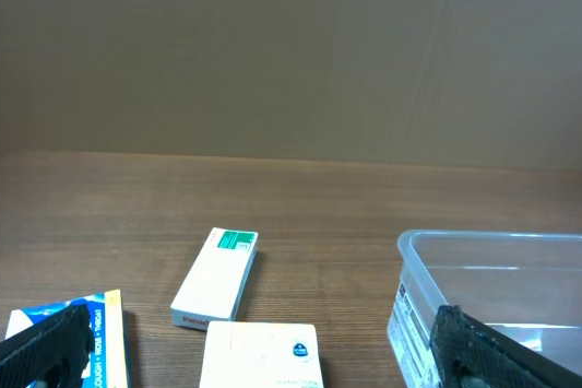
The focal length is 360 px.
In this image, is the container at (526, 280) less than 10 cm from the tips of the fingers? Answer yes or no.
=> no
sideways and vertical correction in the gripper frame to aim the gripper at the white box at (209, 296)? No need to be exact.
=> left by 5 cm / down by 14 cm
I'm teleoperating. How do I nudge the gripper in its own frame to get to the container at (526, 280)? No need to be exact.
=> right by 22 cm / down by 12 cm / forward by 17 cm
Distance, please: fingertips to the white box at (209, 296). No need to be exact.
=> around 22 cm
